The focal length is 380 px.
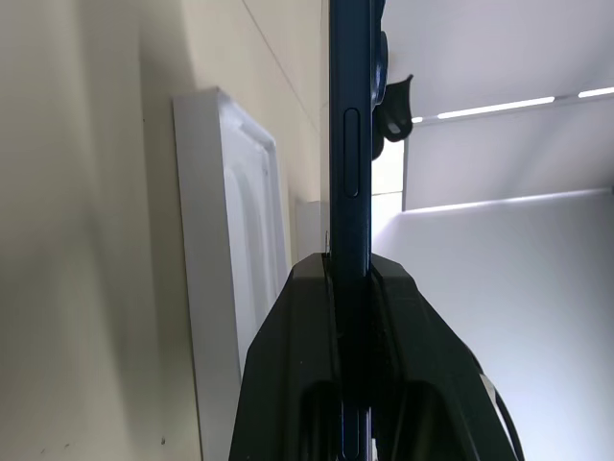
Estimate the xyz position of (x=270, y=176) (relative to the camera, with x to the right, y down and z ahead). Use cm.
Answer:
(-2.9, -4.4, 29.8)

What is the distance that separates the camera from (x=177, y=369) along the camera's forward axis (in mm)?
162

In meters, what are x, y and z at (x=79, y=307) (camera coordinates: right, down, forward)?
(-0.070, 0.023, 0.115)

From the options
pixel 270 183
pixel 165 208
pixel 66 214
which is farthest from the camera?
pixel 270 183

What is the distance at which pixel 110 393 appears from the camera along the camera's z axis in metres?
0.12

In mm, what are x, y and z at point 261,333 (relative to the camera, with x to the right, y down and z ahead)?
(-8, 18, 67)

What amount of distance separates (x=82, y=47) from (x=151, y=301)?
0.10 metres

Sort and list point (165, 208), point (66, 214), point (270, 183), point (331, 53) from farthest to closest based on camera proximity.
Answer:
point (270, 183) > point (165, 208) > point (66, 214) > point (331, 53)

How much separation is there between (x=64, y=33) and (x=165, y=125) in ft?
0.19

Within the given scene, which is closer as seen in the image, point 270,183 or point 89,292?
point 89,292

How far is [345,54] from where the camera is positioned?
0.252 feet

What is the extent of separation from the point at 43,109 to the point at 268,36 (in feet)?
1.06

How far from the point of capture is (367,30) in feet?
0.25

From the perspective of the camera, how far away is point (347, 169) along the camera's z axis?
0.08 metres

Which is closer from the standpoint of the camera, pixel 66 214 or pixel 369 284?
pixel 369 284

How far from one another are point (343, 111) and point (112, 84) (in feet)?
0.36

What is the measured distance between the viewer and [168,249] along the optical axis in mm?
165

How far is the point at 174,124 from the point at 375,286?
14.9 centimetres

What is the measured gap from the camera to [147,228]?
5.97 inches

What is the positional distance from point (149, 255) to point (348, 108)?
109mm

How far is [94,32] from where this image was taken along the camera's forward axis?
0.14 m

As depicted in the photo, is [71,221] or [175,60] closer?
[71,221]

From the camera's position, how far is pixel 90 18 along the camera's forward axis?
133mm
